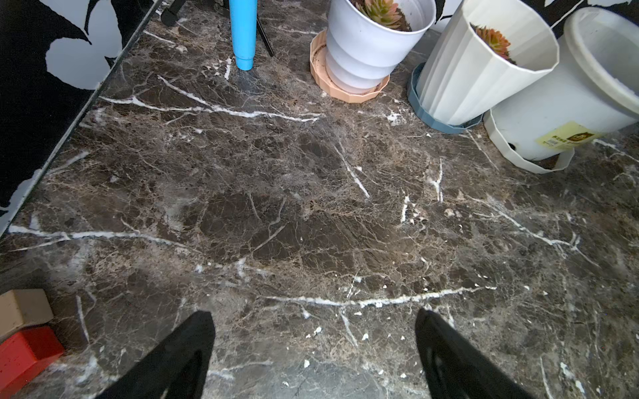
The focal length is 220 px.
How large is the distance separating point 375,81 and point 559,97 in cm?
24.2

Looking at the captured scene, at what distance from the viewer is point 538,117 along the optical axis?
32.5 centimetres

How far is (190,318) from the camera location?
0.085 metres

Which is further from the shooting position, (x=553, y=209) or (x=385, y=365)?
(x=553, y=209)

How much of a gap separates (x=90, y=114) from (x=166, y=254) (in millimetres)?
192

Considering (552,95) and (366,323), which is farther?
(552,95)

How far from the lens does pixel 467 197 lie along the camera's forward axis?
0.338m

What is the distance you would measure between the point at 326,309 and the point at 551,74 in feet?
1.343

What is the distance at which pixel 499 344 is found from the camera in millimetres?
274

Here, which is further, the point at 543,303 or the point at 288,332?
the point at 543,303

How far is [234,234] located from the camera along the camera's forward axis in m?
0.258

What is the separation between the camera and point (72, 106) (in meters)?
0.298

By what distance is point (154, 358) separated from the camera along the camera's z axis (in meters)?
0.066

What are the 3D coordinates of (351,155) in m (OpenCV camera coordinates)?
(0.055, -0.052, 0.323)

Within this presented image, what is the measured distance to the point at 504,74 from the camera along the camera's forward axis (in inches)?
10.32

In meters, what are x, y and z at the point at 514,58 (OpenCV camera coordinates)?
(0.295, -0.186, 0.327)

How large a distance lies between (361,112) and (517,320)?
33.8cm
